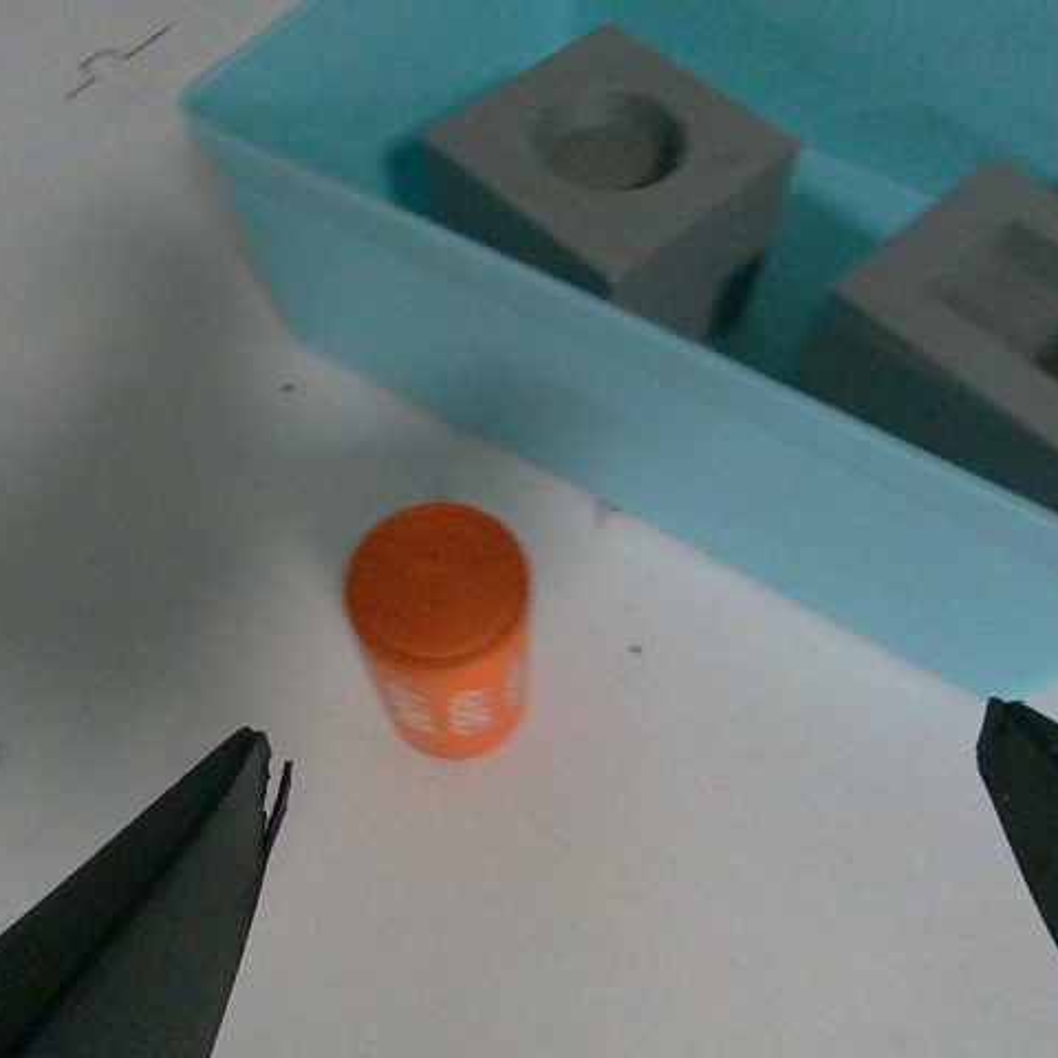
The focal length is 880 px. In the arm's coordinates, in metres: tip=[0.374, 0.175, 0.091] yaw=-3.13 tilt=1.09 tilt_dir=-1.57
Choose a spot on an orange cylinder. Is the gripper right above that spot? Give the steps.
Orange cylinder: pixel (437, 578)
Where the gripper would land: (525, 948)
Error right in the picture: about -0.024 m
Error up in the picture: about 0.069 m
Picture right, in the arm's axes = (cos(yaw), sin(yaw)) = (cos(-3.13), sin(-3.13)) = (-1.000, -0.012)
Picture up, in the arm's axes = (-sin(yaw), cos(yaw)) = (0.012, -1.000)
Move = error right * picture right + error up * picture up = -0.024 * (-1.000, -0.012) + 0.069 * (0.012, -1.000) = (0.025, -0.069) m
New position = tip + move = (0.374, 0.175) + (0.025, -0.069) = (0.399, 0.106) m
Distance to move = sqrt(0.025^2 + (-0.069)^2) = 0.073 m
Lined up (within 0.02 m)? 0.073 >= 0.02, so no
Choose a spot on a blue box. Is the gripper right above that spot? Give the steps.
Blue box: pixel (999, 594)
Where the gripper would land: (525, 948)
Error right in the picture: about 0.120 m
Error up in the picture: about 0.076 m
Picture right, in the arm's axes = (cos(yaw), sin(yaw)) = (cos(-3.13), sin(-3.13)) = (-1.000, -0.012)
Picture up, in the arm's axes = (-sin(yaw), cos(yaw)) = (0.012, -1.000)
Move = error right * picture right + error up * picture up = 0.120 * (-1.000, -0.012) + 0.076 * (0.012, -1.000) = (-0.119, -0.077) m
New position = tip + move = (0.374, 0.175) + (-0.119, -0.077) = (0.255, 0.098) m
Distance to move = sqrt((-0.119)^2 + (-0.077)^2) = 0.142 m
Lined up (within 0.02 m)? 0.142 >= 0.02, so no
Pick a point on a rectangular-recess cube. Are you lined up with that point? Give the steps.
Rectangular-recess cube: pixel (1015, 336)
Where the gripper would land: (525, 948)
Error right in the picture: about 0.143 m
Error up in the picture: about 0.157 m
Picture right, in the arm's axes = (cos(yaw), sin(yaw)) = (cos(-3.13), sin(-3.13)) = (-1.000, -0.012)
Picture up, in the arm's axes = (-sin(yaw), cos(yaw)) = (0.012, -1.000)
Move = error right * picture right + error up * picture up = 0.143 * (-1.000, -0.012) + 0.157 * (0.012, -1.000) = (-0.141, -0.159) m
New position = tip + move = (0.374, 0.175) + (-0.141, -0.159) = (0.233, 0.016) m
Distance to move = sqrt((-0.141)^2 + (-0.159)^2) = 0.213 m
Lined up (within 0.02 m)? 0.213 >= 0.02, so no
